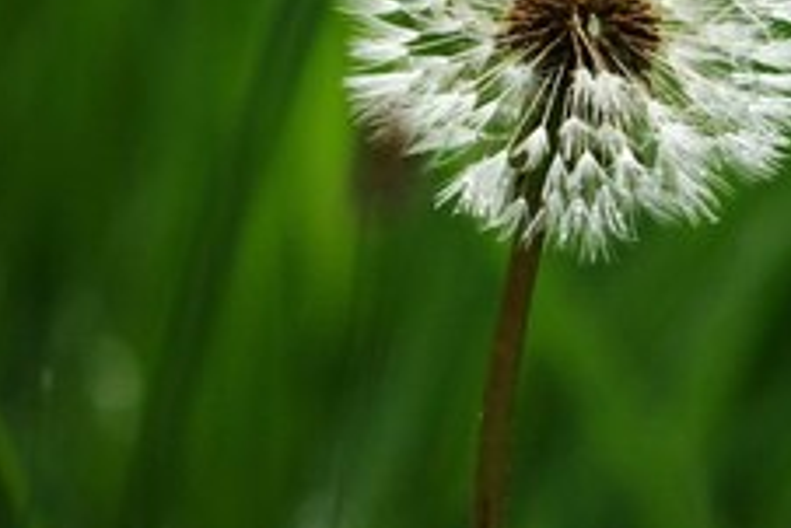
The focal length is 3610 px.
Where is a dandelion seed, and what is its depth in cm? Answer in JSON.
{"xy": [582, 33], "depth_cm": 31.1}
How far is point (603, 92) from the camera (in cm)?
30.4
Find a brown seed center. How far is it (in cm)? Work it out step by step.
Pixel: (582, 26)
Edge pixels: (505, 22), (659, 33)
Size in the image = √((659 − 505)² + (33 − 22)²) = 154 px
Physical size ≈ 1.3 cm
Depth = focal length × physical size ÷ size in the image = 3610 × 1.3 ÷ 154 = 30.5 cm
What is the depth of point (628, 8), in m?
0.317
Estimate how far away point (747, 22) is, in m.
0.321
